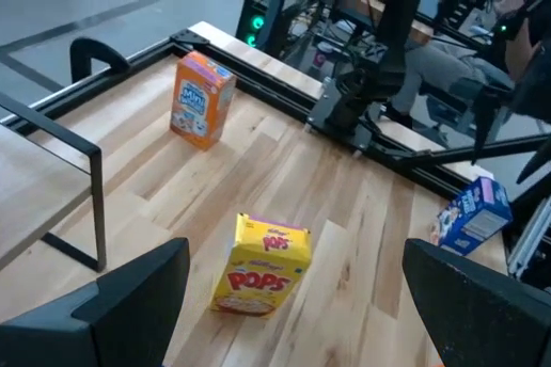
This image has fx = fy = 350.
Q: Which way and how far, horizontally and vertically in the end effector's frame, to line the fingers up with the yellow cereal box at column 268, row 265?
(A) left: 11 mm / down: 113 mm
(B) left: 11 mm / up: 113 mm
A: A
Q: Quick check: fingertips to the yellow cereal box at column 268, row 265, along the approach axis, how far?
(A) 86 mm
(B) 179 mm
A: B
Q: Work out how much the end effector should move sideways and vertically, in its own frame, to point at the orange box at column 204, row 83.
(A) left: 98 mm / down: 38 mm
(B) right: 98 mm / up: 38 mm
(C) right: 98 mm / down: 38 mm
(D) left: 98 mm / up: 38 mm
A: D
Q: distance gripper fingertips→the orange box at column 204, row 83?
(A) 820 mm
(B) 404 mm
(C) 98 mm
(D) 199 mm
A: B
